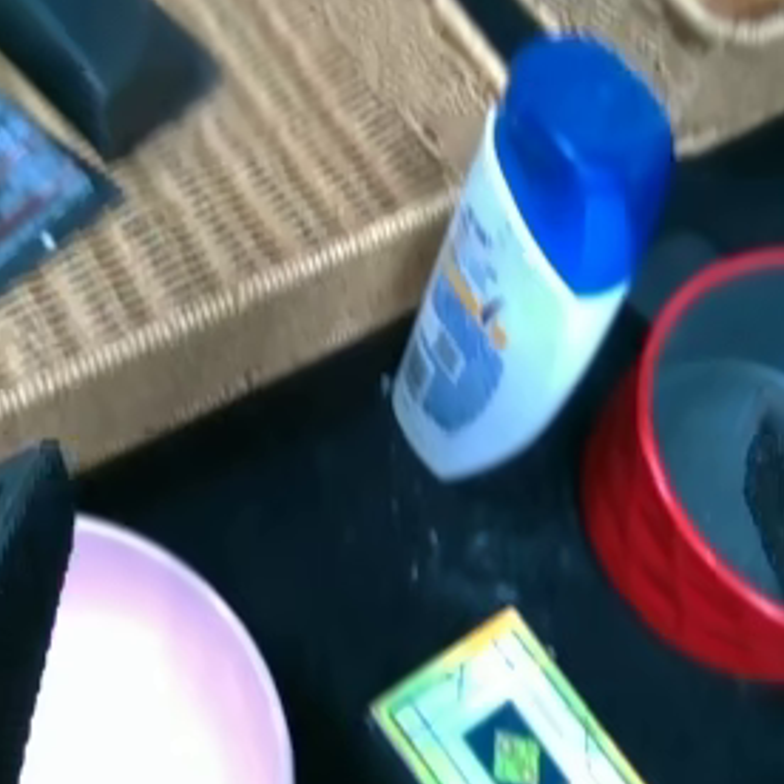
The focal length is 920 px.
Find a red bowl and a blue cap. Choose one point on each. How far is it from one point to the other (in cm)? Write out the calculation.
Red bowl: pixel (708, 606), depth ≈ 29.4 cm
Blue cap: pixel (583, 137), depth ≈ 20.5 cm
Difference across the image ≈ 13.3 cm
Depth difference = 29.4 − 20.5 = 8.9 cm
Straight-line distance = √(difference across the image² + depth difference²) = √(13.3² + 8.9²) = 16.0 cm
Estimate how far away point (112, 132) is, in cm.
36.0
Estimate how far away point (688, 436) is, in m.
0.369
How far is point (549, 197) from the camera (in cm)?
21.6
